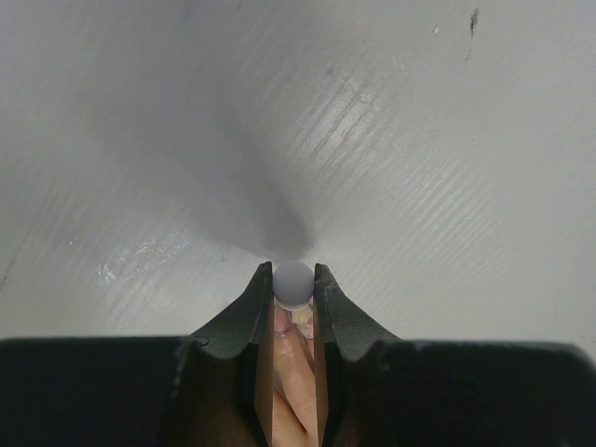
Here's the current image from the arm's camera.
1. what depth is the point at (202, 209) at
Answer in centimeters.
13.9
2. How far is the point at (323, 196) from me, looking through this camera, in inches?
5.7
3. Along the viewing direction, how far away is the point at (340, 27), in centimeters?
11.4
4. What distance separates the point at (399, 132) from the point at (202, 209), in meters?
0.080
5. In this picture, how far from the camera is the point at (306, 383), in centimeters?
17.3
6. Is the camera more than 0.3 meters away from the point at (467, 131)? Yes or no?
no
